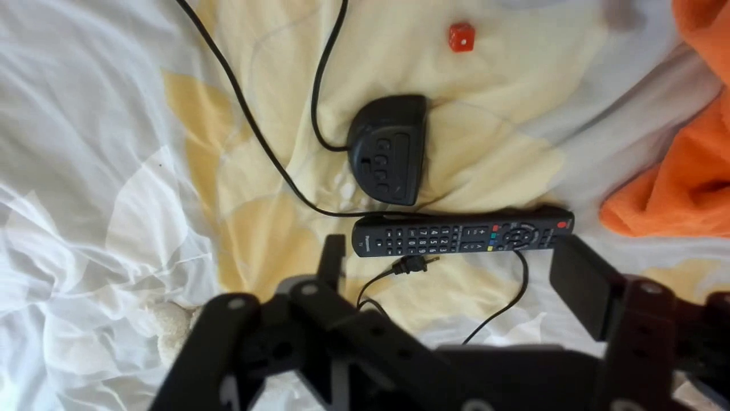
Measured side to side, is the alarm clock larger than 3 cm? (Y/N)
Y

The black remote — depth (centimeters)? A rough figure will do. Use a full sentence.
The distance from the camera to the black remote is 41 cm.

Tell me: the power plug or the alarm clock, which is nearer the camera? Use a full sentence.
From the camera's viewpoint, the closer of the power plug and the alarm clock is the alarm clock.

